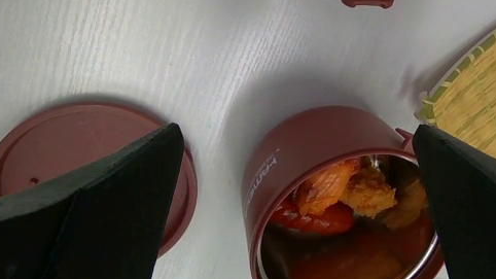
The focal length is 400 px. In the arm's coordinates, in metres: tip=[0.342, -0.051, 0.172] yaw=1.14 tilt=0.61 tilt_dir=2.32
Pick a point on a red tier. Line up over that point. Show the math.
Red tier: at (269, 182)
Spot straight below the gripper: (246, 45)
Offset right in the picture ~ 0.003 m
Offset up in the picture ~ -0.074 m
Picture right, in the arm's axes = (cos(yaw), sin(yaw)) = (cos(1.14), sin(1.14)) = (0.418, 0.909)
Picture up, in the arm's axes = (-sin(yaw), cos(yaw)) = (-0.909, 0.418)
Move = offset right * picture right + offset up * picture up = 0.003 * (0.418, 0.909) + (-0.074) * (-0.909, 0.418) = (0.069, -0.028) m
Goal = tip + move = (0.342, -0.051) + (0.069, -0.028) = (0.411, -0.079) m
Distance to move = sqrt(0.069**2 + (-0.028)**2) = 0.074 m
Lined up already (within 0.02 m)? 0.074 >= 0.02, so no
